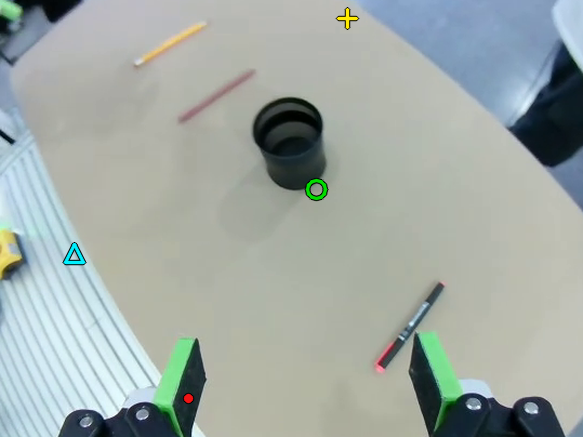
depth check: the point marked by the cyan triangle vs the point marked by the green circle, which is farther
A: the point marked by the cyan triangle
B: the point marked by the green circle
A

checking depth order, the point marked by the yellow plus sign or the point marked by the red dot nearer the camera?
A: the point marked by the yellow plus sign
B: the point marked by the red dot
B

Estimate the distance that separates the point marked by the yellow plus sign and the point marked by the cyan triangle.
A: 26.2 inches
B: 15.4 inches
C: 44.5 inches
A

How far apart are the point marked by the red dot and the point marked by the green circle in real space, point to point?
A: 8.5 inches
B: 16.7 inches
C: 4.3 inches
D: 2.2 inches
B

